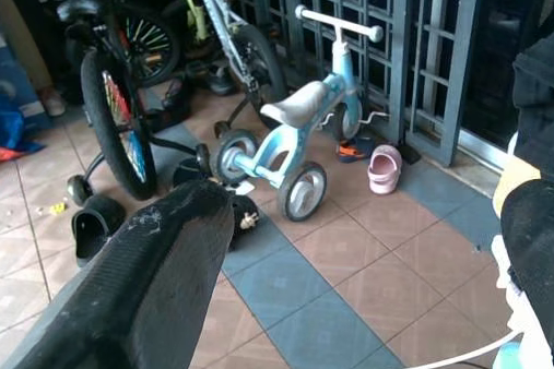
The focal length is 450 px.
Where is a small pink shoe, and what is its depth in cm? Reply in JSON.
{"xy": [382, 167], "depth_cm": 138.5}
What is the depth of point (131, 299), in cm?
6.1
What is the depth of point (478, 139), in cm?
141.0
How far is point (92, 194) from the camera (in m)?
1.365
